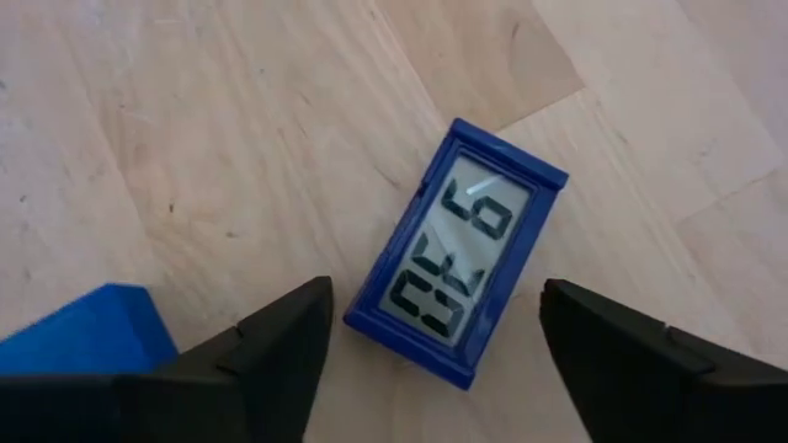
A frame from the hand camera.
(1) I'd like the distance from the camera to the small blue digital clock at (462, 266). [centimetres]
Solution: 10.4 cm
(2) How far are the pincers' tips from the blue block at (85, 332)? [centimetres]
Solution: 8.6 cm
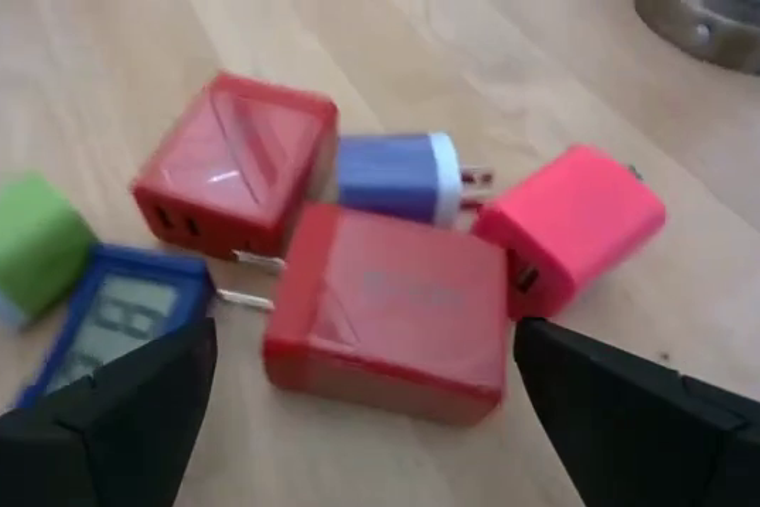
(3) I'd like the distance from the camera to the green plug at (9, 245). [centimetres]
Solution: 11.8 cm
(4) How far are the pincers' tips from the display at (118, 322)? [centimetres]
Solution: 6.5 cm
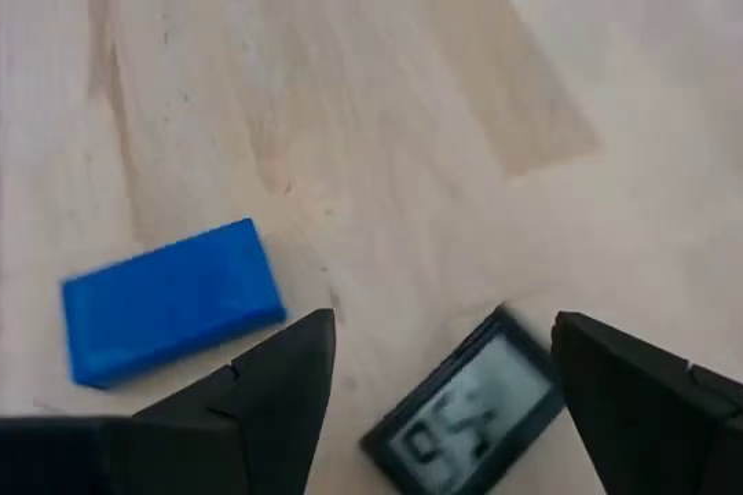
(5) I'd like the distance from the camera to the blue block at (169, 299). [centimetres]
Solution: 13.6 cm
(6) How far are the pincers' tips from the display at (472, 411)? [centimetres]
Solution: 4.0 cm
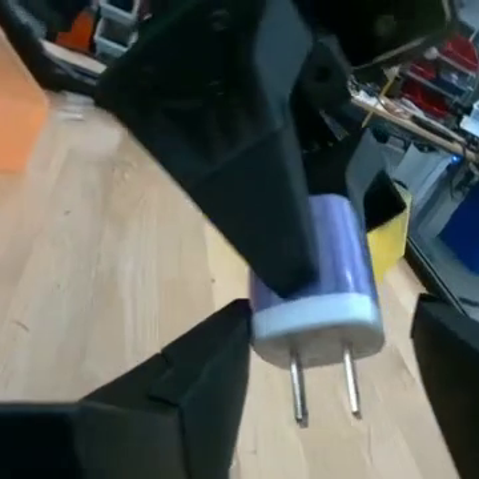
(7) I'd like the distance from the camera to the charger at (319, 285). [centimetres]
Solution: 9.5 cm
